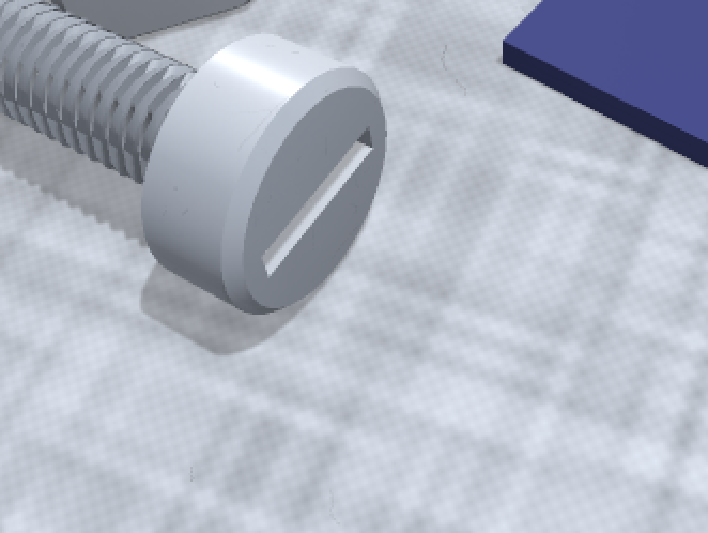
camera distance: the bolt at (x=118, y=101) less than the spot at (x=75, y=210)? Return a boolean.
true
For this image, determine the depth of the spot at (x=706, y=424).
Somewhere near 14.1 cm.
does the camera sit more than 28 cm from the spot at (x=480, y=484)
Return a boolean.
false
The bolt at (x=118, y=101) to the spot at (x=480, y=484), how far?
Somewhere around 7.5 cm.
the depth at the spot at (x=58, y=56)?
Approximately 15.9 cm.
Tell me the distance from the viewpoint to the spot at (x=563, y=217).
I'd estimate 16.3 cm.
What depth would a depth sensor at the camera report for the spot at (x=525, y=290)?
I'd say 15.7 cm.
